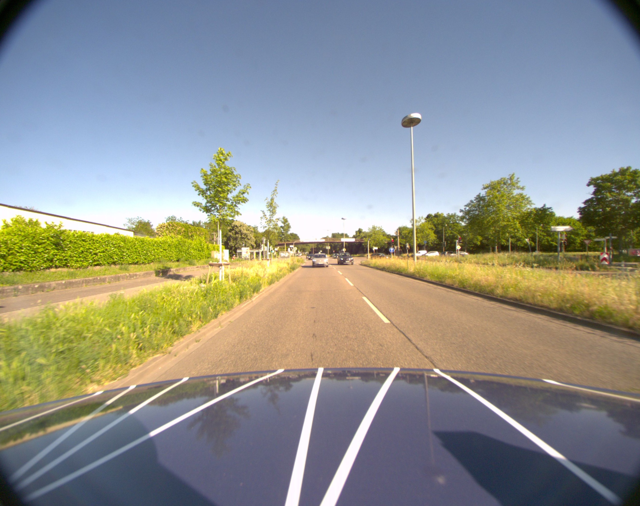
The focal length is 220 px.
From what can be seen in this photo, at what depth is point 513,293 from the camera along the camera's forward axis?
21.4ft

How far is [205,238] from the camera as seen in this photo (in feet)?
90.2

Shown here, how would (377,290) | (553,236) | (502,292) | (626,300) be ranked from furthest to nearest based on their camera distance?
(553,236)
(377,290)
(502,292)
(626,300)

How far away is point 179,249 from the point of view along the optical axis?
18.6 meters

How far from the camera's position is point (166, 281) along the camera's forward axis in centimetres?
1200

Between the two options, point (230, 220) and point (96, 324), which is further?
point (230, 220)

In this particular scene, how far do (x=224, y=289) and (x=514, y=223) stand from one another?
41716 mm

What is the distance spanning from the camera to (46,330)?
3.67 meters

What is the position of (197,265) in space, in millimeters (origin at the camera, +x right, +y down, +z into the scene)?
(-10390, 837, 18804)

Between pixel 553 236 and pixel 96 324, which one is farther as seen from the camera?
pixel 553 236

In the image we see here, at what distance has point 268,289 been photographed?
10413 millimetres

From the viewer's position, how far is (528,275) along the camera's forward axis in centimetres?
868

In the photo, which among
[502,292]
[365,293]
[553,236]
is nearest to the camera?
[502,292]

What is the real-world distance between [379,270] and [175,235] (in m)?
19.0

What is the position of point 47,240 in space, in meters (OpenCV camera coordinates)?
(-10.86, -0.61, 8.92)

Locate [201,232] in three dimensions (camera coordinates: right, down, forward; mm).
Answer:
(-13880, -2677, 25966)

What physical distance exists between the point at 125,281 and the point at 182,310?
858 cm

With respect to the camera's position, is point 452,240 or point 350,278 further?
point 452,240

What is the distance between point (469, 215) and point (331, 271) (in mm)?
33383

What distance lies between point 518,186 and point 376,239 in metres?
41.4

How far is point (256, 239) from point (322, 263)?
4193cm

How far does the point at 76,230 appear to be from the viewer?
11.8 meters

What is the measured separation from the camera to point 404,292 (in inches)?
344
